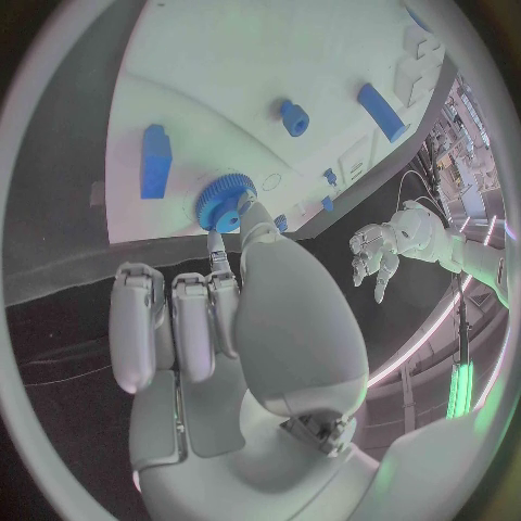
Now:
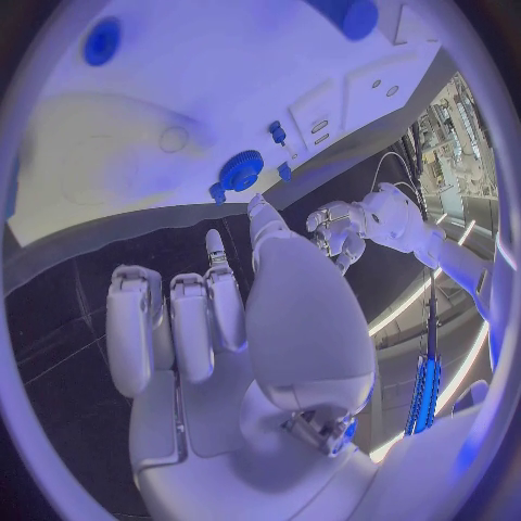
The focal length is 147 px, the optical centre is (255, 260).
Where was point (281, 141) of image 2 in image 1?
[334, 182]
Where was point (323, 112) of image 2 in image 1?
[360, 158]
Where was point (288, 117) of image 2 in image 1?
[337, 165]
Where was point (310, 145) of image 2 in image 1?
[348, 181]
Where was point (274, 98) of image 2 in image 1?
[331, 153]
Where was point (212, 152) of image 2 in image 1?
[286, 191]
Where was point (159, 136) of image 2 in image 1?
[263, 178]
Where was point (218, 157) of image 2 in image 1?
[288, 195]
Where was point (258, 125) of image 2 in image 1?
[318, 172]
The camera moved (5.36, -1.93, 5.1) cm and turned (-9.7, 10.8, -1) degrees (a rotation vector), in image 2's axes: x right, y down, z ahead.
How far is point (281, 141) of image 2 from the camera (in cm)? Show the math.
Match in image 1: (334, 182)
Lens distortion: too large to triangulate
Depth: about 13.6 cm
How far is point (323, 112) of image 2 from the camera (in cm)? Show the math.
Match in image 1: (360, 158)
Lens distortion: too large to triangulate
Depth: about 12.4 cm
